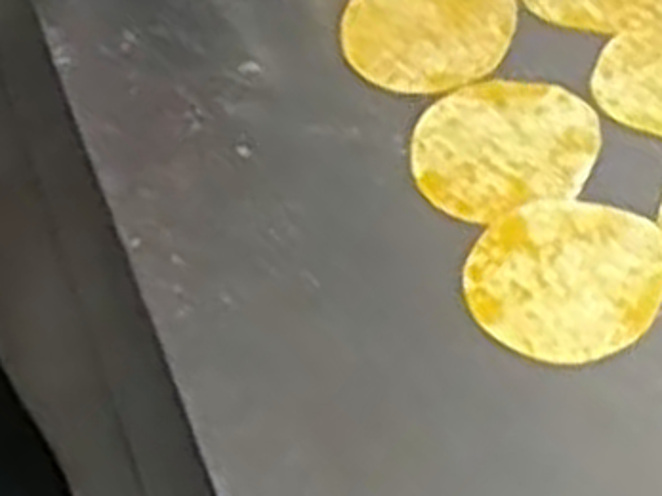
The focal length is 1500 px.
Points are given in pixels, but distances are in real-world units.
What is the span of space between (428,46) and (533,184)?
98mm

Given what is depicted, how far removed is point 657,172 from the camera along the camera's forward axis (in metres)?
0.67

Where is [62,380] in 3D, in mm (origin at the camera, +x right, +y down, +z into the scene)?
(-271, 133, 1578)

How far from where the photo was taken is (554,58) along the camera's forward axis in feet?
2.33

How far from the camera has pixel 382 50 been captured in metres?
0.72

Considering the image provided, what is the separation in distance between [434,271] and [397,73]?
0.12 metres

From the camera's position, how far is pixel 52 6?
76.3 centimetres

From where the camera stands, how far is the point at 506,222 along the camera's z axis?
654 millimetres

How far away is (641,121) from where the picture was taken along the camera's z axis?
68.2 cm

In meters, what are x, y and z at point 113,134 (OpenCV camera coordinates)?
(-0.102, -0.054, 0.720)

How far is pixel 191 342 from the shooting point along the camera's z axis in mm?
634

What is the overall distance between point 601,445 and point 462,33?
0.758 ft

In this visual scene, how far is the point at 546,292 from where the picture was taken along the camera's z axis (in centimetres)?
63.3

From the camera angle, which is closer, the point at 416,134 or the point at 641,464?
the point at 641,464

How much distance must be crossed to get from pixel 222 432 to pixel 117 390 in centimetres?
96.3

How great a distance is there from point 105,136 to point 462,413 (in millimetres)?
230

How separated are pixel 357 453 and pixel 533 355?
0.08 m

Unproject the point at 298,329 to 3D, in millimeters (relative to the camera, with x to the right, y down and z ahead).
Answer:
(-13, 33, 631)

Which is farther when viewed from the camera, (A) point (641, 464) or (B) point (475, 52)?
(B) point (475, 52)

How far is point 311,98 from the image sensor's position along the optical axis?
708 mm
